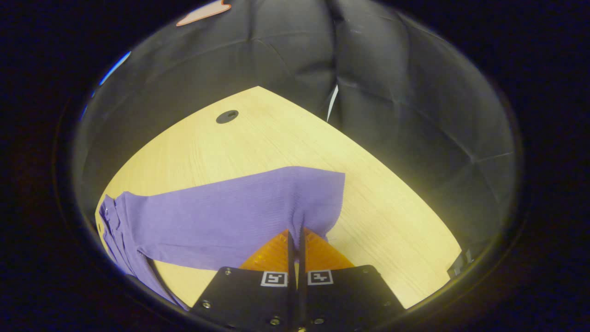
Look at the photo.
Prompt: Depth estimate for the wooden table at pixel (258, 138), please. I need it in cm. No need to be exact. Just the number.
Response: 21

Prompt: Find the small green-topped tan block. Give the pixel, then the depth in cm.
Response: No small green-topped tan block in view

